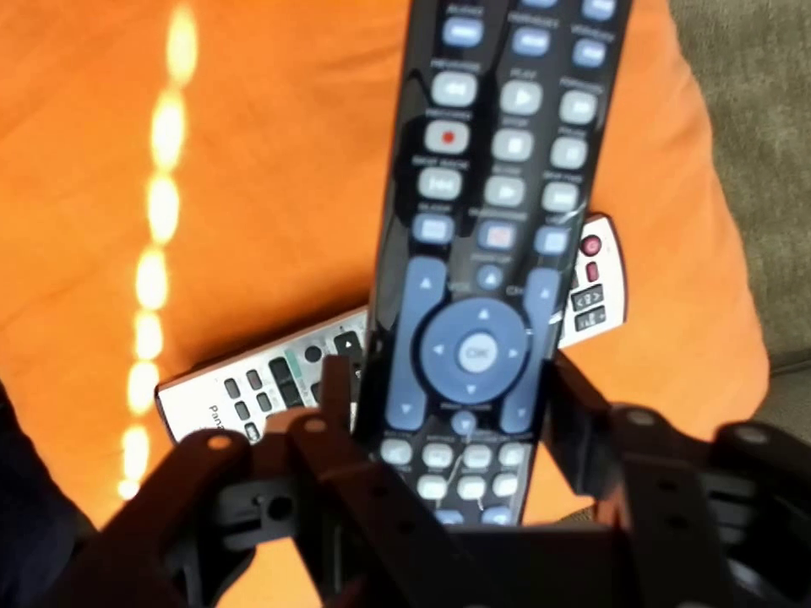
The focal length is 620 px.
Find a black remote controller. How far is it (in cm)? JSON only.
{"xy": [509, 62], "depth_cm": 12.9}
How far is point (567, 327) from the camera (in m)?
0.255
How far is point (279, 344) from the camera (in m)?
0.237
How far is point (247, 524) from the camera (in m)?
0.116
